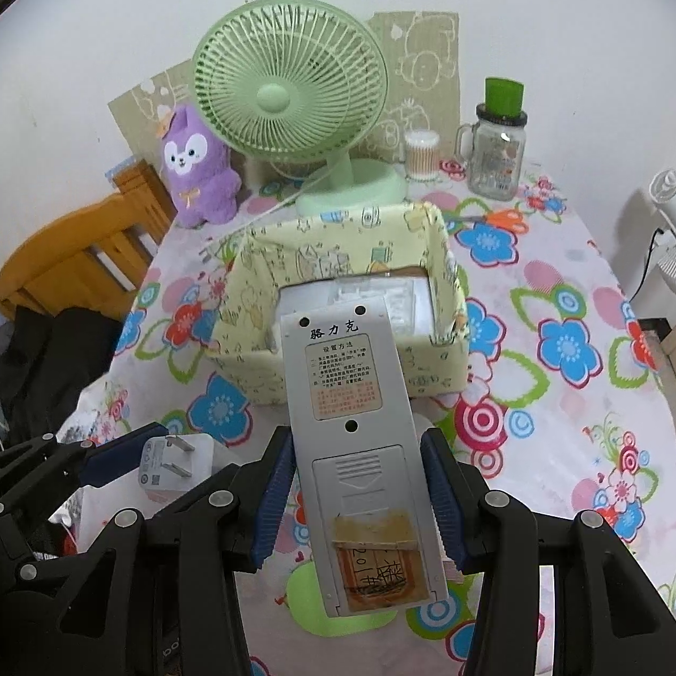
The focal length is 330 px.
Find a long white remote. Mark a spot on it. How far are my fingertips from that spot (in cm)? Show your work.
Where the fingertips would meet: at (362, 443), depth ≈ 12.9 cm
Long white remote: at (371, 523), depth ≈ 10.1 cm
Ahead = object depth - fingertip depth = 10.1 - 12.9 = -2.8 cm
Right of the fingertips ≈ 0.3 cm
Down from the fingertips ≈ 2.1 cm
Total distance = √(ahead² + right² + down²) = √((-2.8)² + 0.3² + 2.1²) = 3.5 cm
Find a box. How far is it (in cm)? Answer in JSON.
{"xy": [401, 236], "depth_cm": 31.5}
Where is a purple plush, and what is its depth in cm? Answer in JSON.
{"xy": [202, 181], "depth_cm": 42.9}
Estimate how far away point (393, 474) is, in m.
0.106
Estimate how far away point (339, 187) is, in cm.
44.9
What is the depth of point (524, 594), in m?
0.044
